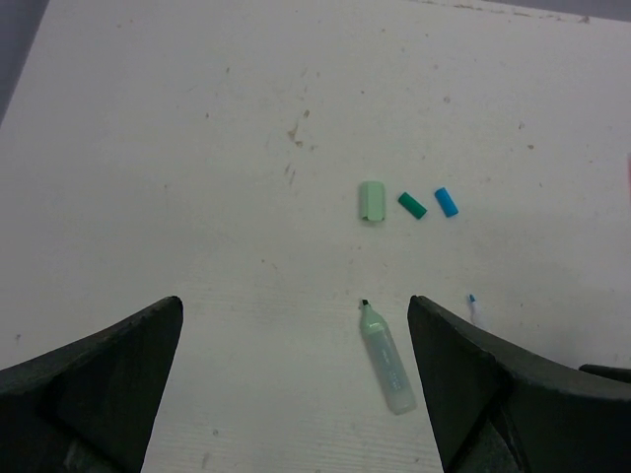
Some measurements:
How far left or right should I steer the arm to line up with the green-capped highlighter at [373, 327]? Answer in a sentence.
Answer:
I'd say 5.6 cm right.
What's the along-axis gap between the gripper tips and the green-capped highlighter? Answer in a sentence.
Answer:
The green-capped highlighter is 9.2 cm ahead.
